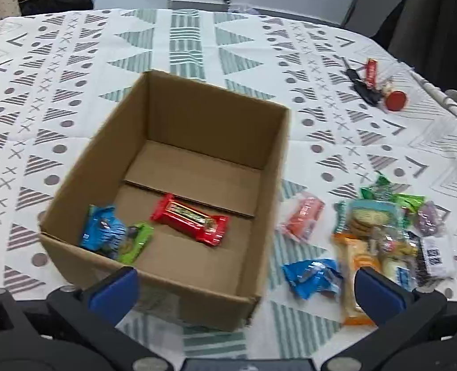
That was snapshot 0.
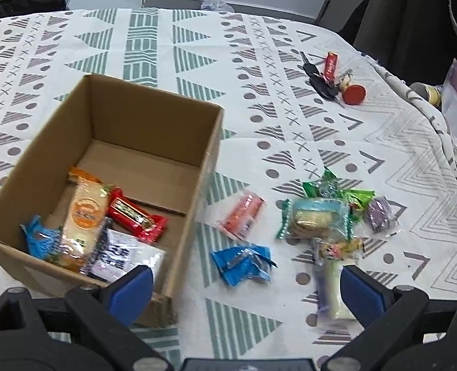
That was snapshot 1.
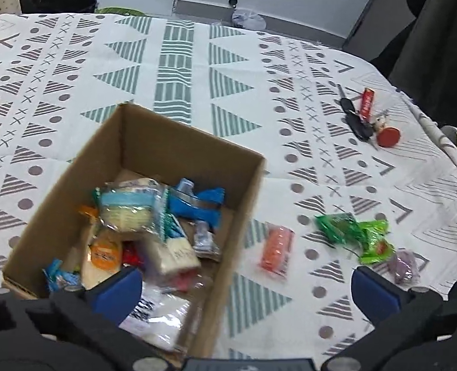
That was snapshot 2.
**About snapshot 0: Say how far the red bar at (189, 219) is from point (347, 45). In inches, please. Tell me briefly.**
Straight line: 21.1 inches.

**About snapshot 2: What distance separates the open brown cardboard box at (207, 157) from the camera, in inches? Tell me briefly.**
Roughly 12.8 inches.

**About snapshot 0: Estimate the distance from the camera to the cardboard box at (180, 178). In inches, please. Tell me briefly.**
14.0 inches or so.

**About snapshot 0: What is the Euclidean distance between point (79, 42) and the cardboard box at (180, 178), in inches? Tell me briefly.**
Just about 13.9 inches.

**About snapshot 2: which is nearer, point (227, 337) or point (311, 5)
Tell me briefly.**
Closer: point (227, 337)

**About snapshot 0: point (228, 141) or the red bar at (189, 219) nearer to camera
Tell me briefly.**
The red bar at (189, 219) is nearer the lens.

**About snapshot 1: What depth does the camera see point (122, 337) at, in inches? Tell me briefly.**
2.7 inches.

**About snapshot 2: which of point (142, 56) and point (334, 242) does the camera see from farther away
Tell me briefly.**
Probably point (142, 56).

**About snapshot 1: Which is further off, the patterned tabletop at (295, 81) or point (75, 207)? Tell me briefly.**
The patterned tabletop at (295, 81) is further.

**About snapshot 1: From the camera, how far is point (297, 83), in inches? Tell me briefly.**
Its depth is about 21.2 inches.

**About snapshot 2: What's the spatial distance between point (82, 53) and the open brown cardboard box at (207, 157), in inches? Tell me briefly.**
Roughly 13.4 inches in a straight line.

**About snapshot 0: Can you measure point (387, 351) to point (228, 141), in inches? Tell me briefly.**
12.4 inches or so.

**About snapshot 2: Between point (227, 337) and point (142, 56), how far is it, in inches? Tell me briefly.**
I get 17.7 inches.

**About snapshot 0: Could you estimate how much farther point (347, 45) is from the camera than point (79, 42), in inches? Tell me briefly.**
About 4.8 inches further away.

